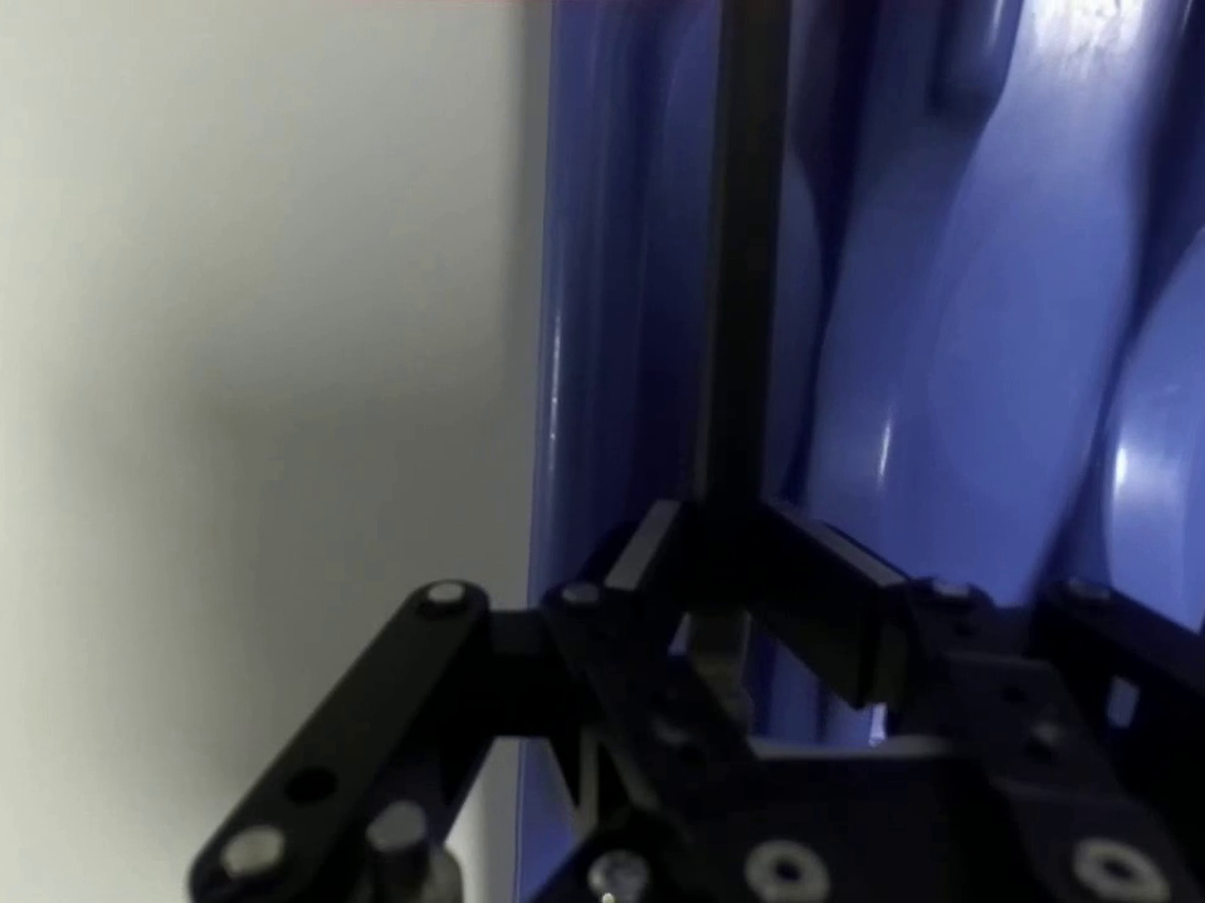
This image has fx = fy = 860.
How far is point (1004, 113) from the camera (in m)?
0.187
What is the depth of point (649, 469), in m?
0.221
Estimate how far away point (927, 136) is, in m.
0.165
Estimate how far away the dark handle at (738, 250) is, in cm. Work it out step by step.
True size: about 1.1 cm
Edge pixels: (711, 249), (776, 253)
Apparent size = sqrt((776 - 711)^2 + (253 - 249)^2) = 65 px
Depth = focal length * true size / apparent size = 860 * 1.1 / 65 = 14.6 cm
